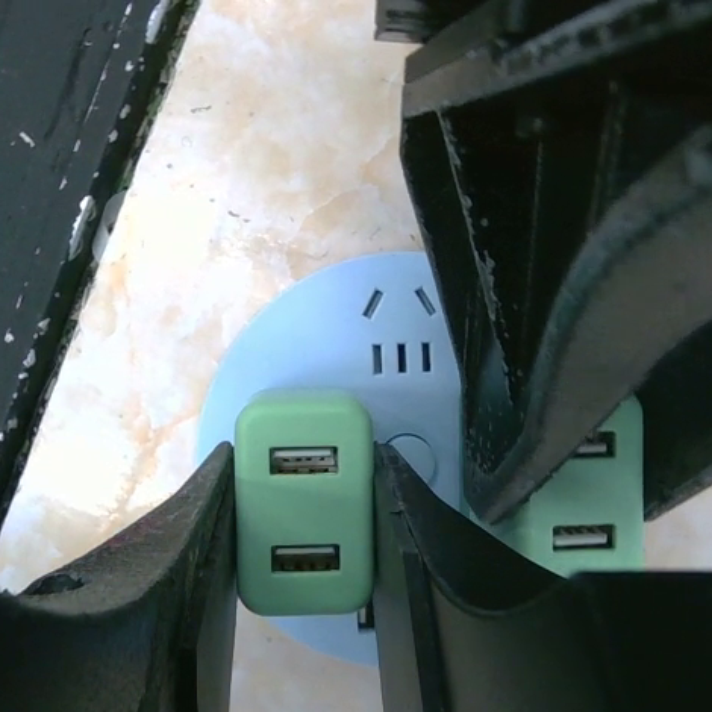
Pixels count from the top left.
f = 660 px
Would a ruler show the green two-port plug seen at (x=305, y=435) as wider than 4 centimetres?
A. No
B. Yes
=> A
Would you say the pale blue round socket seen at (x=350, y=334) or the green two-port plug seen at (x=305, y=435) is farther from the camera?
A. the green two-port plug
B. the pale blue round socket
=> B
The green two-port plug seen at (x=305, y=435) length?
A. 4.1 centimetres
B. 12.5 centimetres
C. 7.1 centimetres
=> A
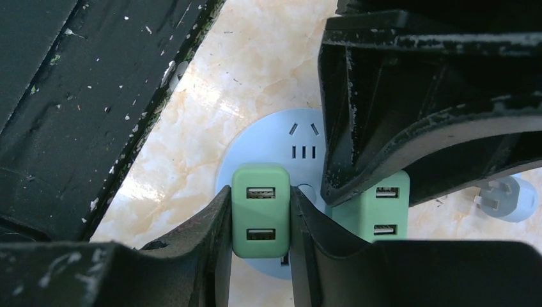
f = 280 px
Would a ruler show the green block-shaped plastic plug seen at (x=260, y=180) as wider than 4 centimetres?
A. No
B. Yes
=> A
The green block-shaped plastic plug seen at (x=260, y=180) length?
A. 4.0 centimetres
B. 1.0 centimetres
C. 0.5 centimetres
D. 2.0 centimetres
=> A
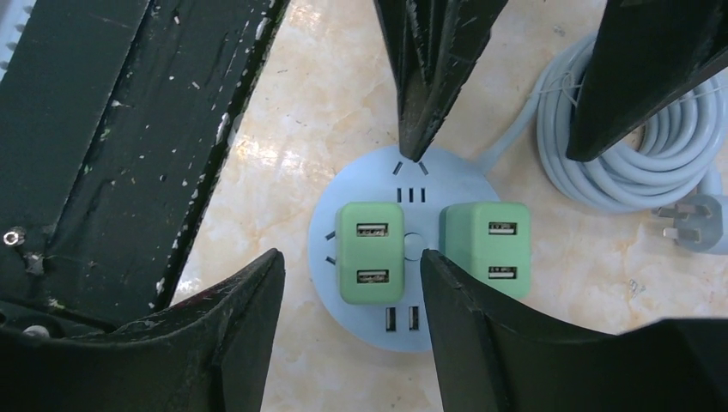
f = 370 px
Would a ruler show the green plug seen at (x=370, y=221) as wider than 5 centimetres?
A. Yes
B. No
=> B
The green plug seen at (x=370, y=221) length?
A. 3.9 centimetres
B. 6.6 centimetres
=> A
